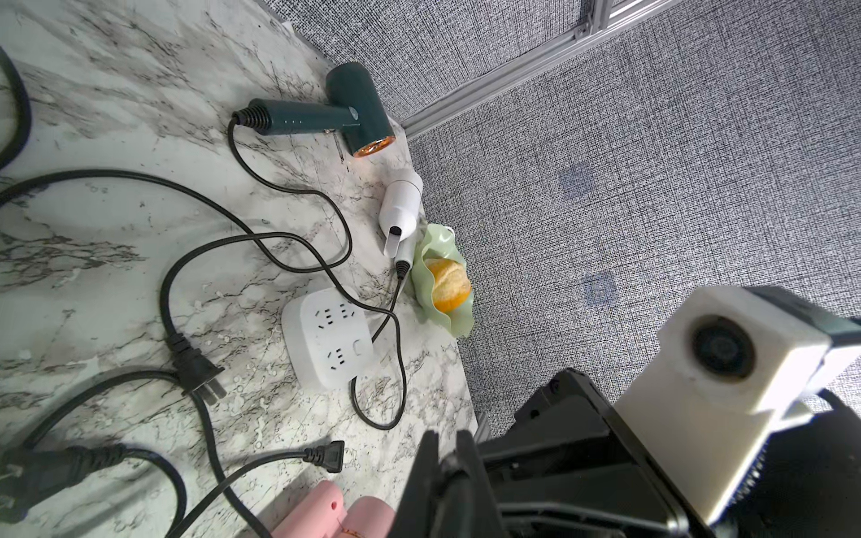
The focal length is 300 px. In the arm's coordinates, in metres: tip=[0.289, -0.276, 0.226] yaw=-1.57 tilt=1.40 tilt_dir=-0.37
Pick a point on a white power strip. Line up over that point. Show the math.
White power strip: pixel (328, 337)
Going straight down, the gripper lands at: (94, 487)
Gap right in the picture ≈ 0.104 m
Gap up in the picture ≈ 0.130 m
Picture right, in the arm's axes = (cos(yaw), sin(yaw)) = (cos(-1.57), sin(-1.57)) = (0.001, -1.000)
Picture up, in the arm's axes = (-sin(yaw), cos(yaw)) = (1.000, 0.001)
Move = gap right * picture right + gap up * picture up = 0.104 * (0.001, -1.000) + 0.130 * (1.000, 0.001) = (0.130, -0.104) m
Goal = tip + move = (0.289, -0.276) + (0.130, -0.104) = (0.419, -0.380) m
Distance to move = sqrt(0.130^2 + (-0.104)^2) = 0.166 m
Lined up before the move (within 0.02 m)? 0.166 >= 0.02, so no
